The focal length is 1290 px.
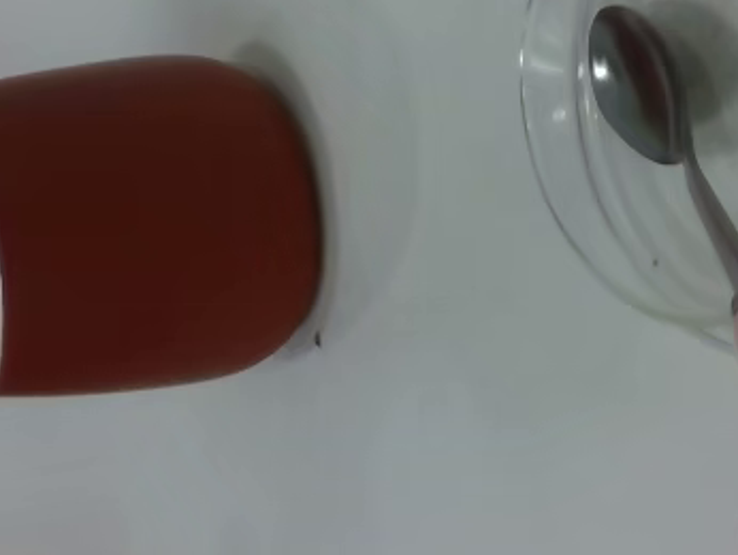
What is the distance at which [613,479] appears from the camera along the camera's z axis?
0.852ft

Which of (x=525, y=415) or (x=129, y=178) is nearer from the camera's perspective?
(x=525, y=415)

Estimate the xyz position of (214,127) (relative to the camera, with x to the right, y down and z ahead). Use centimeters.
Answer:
(-4.0, -3.9, 33.9)

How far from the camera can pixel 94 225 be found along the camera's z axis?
316mm

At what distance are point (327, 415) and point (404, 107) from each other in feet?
0.333

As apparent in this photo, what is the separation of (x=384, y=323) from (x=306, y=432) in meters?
0.064

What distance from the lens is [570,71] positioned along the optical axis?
9.94 inches

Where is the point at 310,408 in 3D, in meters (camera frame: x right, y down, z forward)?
(-0.017, 0.038, 0.377)

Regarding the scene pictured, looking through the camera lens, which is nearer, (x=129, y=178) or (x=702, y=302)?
(x=702, y=302)

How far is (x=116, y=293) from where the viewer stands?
32.0 cm

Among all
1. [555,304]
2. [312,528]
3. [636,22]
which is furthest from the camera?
[312,528]

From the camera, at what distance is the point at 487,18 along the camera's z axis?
0.898 ft

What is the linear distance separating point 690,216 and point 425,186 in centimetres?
8.7

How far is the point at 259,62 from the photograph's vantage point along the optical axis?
1.222ft

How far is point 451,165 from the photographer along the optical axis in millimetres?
294

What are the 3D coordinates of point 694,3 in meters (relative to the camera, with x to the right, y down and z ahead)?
(0.056, -0.047, 0.221)

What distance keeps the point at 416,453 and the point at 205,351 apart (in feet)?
0.208

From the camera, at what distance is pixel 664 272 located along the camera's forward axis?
0.238 m

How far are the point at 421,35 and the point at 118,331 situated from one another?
10.6cm

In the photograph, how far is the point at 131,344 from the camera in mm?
330

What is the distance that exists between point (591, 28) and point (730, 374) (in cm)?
6.6

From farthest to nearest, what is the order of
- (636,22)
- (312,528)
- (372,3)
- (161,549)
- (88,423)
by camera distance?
(88,423) > (161,549) > (312,528) > (372,3) > (636,22)

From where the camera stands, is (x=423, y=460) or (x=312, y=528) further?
(x=312, y=528)
